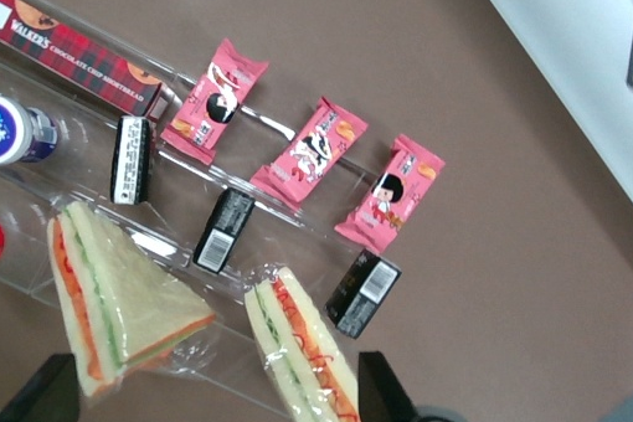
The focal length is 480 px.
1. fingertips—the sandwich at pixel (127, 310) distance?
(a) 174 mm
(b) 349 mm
a
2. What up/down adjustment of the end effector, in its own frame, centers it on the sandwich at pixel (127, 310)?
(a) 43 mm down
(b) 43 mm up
a
